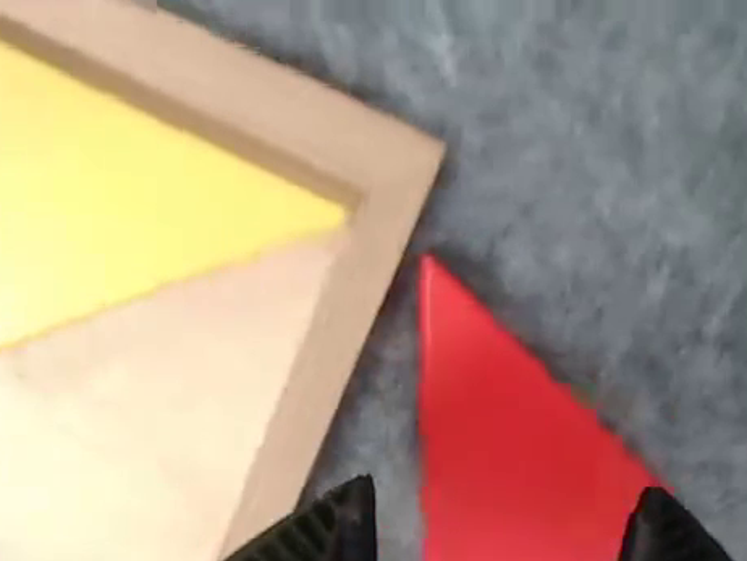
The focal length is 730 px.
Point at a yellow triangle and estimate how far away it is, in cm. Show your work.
Position in the image: (75, 206)
Opposite edges: (5, 345), (123, 102)
Apparent size = √((123 - 5)² + (345 - 102)²) = 270 px
True size ≈ 4.4 cm
Distance = focal length · true size / apparent size = 730 · 4.4 / 270 = 11.9 cm
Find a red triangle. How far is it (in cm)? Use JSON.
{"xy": [505, 480], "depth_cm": 13.4}
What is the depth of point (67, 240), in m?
0.117
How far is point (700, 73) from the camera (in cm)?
12.2
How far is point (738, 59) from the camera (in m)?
0.121
